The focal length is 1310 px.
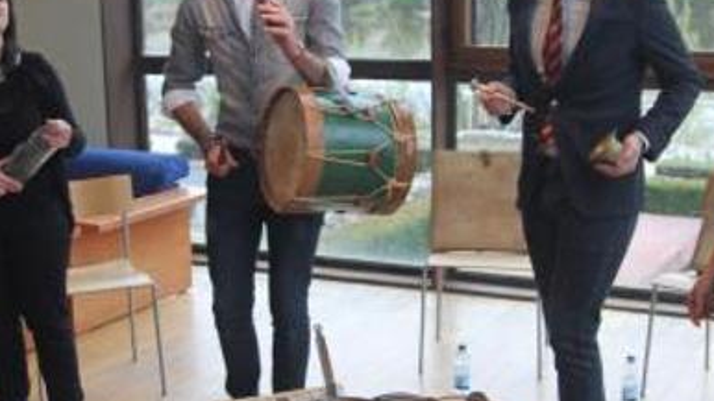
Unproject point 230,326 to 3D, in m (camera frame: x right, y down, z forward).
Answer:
(-0.36, 0.35, 3.66)

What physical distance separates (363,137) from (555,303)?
0.65 m

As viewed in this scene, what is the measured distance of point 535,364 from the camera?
4726 millimetres

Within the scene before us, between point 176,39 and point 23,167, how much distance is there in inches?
21.4

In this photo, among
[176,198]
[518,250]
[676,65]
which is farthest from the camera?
[176,198]

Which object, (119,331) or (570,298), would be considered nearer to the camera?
(570,298)

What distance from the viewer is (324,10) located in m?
3.52

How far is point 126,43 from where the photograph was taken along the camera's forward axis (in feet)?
20.9

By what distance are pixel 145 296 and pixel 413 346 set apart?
4.01ft

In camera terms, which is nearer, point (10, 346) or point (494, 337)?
point (10, 346)

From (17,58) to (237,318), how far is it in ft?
3.13

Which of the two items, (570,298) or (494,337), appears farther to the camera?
(494,337)

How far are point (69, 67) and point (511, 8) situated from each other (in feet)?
11.8

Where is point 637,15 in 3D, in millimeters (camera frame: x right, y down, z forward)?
(672, -444, 3155)

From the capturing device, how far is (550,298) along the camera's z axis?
333 cm

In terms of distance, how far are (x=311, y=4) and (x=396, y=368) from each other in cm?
168

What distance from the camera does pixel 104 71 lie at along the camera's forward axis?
6.35 meters

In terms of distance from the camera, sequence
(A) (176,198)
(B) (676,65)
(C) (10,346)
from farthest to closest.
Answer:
(A) (176,198)
(C) (10,346)
(B) (676,65)

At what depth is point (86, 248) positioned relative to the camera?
16.9 ft

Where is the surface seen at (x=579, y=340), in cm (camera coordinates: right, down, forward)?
(56, 35, 329)

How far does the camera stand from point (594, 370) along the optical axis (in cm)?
335

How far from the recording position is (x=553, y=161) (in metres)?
3.22

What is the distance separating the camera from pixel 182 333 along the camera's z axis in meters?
5.13
